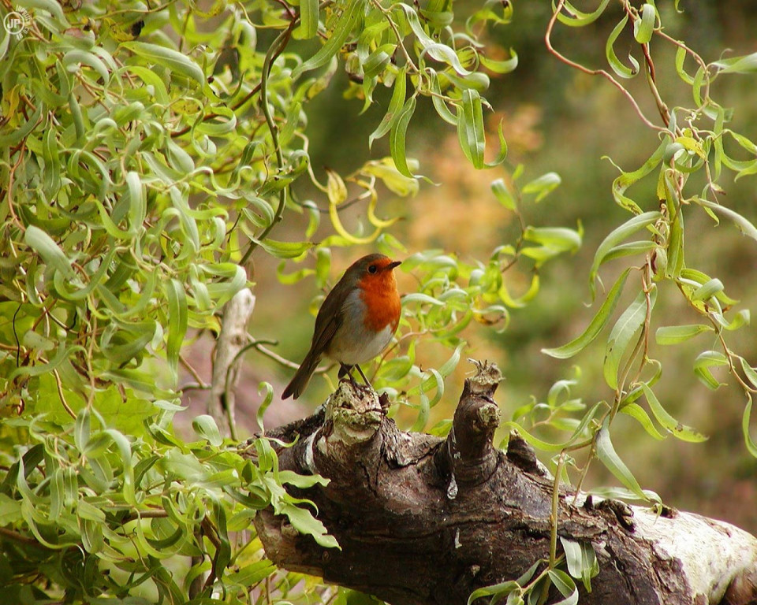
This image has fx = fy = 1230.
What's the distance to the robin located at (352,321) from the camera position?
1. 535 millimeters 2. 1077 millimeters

2

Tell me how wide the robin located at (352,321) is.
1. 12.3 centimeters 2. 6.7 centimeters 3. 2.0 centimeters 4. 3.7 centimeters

2

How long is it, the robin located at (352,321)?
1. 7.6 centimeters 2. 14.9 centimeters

2

